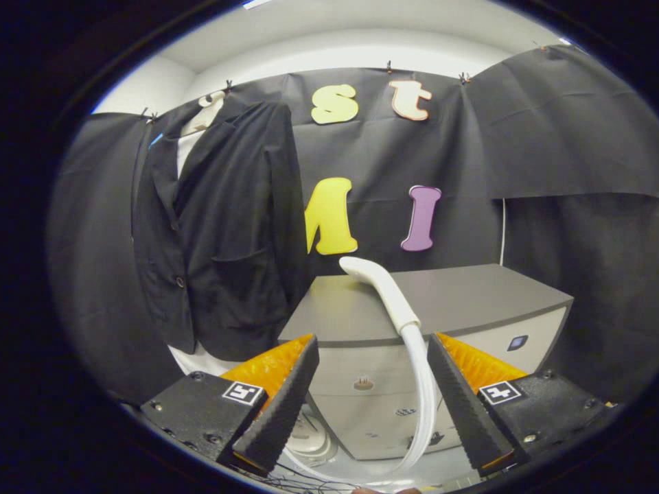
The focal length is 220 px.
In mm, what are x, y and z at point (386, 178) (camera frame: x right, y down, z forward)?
(201, -297, 769)

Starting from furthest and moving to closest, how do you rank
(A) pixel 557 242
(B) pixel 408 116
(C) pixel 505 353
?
(B) pixel 408 116 → (A) pixel 557 242 → (C) pixel 505 353

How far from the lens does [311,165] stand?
0.779 metres

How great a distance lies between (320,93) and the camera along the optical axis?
734 mm

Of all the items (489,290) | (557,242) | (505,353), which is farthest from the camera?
(557,242)

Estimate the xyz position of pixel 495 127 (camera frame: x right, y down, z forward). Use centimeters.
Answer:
(61.5, -56.4, 55.4)

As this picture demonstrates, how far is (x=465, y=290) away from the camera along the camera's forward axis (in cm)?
37.2

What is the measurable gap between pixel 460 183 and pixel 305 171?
61.2cm

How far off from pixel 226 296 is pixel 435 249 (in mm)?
763

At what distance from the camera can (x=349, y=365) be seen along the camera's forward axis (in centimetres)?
27.2

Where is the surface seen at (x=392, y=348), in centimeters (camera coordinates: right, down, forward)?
(7.8, 15.9, 26.0)

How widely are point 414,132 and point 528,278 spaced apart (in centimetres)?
73.3

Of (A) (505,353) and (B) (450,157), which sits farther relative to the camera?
(B) (450,157)

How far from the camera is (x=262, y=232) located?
0.370m

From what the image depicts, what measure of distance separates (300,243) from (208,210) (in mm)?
199

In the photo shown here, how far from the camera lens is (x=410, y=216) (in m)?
0.789

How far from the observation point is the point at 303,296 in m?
0.450

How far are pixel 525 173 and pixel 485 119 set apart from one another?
1.152ft

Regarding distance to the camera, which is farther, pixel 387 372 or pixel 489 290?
pixel 489 290

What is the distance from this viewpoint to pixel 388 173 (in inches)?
30.16

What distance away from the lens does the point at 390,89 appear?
693 millimetres

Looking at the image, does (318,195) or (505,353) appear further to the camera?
(318,195)

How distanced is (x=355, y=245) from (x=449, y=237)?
0.381 m
